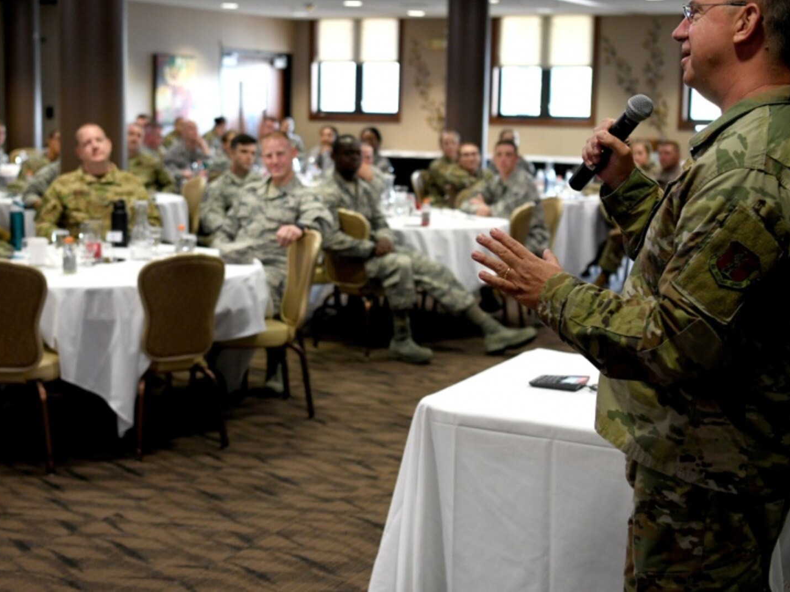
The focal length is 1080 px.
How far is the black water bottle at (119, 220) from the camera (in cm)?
629.3
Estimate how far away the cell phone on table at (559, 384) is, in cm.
319.5
